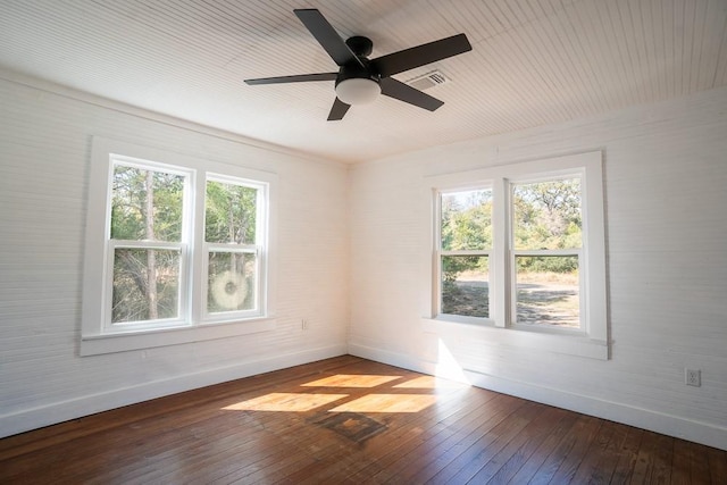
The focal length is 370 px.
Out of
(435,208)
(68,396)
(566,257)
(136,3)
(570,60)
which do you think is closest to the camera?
(136,3)

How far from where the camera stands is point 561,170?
3.61 meters

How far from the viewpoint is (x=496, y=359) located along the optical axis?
3.89m

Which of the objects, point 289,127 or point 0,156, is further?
point 289,127

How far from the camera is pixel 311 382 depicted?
4.07m

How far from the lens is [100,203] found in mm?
3256

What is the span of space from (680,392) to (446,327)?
6.81 feet

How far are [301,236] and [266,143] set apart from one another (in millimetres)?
1251

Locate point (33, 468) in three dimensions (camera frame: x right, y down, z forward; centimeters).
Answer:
(-211, 145, 235)

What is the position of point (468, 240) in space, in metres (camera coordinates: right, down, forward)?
(1.24, -0.03, 4.33)

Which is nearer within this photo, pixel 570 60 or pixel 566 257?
pixel 570 60

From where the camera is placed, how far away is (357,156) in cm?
500

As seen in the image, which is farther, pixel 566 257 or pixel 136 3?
pixel 566 257

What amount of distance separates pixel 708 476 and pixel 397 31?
3.44 m

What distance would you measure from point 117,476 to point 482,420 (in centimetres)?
268

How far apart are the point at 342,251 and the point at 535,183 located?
2.72 metres

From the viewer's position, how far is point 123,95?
322 cm

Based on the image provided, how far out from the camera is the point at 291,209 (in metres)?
4.78

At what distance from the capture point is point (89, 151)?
10.6 ft

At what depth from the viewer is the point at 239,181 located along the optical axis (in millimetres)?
4328

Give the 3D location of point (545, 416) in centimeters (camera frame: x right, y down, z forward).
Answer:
(162, 154, 326)

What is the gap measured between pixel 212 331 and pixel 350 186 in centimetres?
276

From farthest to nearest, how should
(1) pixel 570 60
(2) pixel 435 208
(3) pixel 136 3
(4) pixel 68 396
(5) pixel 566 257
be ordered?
1. (2) pixel 435 208
2. (5) pixel 566 257
3. (4) pixel 68 396
4. (1) pixel 570 60
5. (3) pixel 136 3
